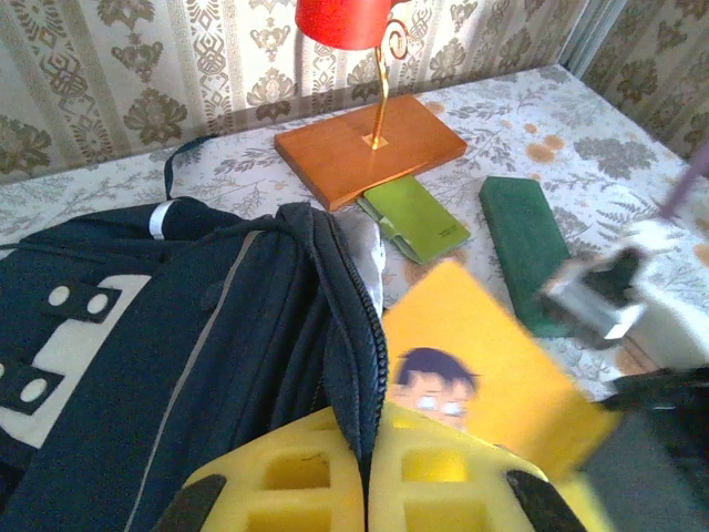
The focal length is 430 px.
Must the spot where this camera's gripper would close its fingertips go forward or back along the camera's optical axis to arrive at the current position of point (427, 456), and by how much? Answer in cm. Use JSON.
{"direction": "back", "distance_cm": 2.2}

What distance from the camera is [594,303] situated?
0.196 metres

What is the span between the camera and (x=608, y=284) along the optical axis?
0.196m

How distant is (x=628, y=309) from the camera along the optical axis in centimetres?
19.1

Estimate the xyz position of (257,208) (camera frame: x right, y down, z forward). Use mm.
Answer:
(-107, -62, 460)

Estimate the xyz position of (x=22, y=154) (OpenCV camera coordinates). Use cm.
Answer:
(-35.1, -11.7, 44.7)

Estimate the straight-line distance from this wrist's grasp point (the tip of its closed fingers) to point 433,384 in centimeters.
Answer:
12.2

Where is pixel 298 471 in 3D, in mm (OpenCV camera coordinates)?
(-10, 35, 73)

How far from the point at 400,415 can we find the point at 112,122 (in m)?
0.509

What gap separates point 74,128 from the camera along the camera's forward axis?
452 mm

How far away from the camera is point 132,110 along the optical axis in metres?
0.468

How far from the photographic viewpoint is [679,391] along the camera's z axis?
17.1 cm

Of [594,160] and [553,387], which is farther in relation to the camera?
[594,160]

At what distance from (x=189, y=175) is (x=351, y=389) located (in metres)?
0.458

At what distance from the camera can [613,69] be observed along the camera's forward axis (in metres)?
0.736

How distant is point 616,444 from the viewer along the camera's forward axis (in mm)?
167

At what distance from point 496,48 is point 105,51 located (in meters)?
0.555

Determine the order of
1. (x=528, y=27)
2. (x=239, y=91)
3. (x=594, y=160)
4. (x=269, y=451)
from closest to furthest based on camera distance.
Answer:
(x=269, y=451)
(x=239, y=91)
(x=594, y=160)
(x=528, y=27)

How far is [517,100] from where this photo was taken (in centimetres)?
65.8

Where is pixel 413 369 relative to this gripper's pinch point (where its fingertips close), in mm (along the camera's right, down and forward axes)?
(25, 16, 118)

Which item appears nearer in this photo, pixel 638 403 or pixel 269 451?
pixel 269 451

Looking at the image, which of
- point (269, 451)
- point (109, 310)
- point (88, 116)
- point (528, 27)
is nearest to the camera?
point (269, 451)

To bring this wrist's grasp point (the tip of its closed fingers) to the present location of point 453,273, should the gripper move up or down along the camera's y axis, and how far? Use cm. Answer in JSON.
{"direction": "up", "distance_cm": 3.1}

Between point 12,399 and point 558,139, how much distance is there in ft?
2.196

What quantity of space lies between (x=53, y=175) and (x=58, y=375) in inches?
10.36

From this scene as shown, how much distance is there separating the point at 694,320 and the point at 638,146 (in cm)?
56.0
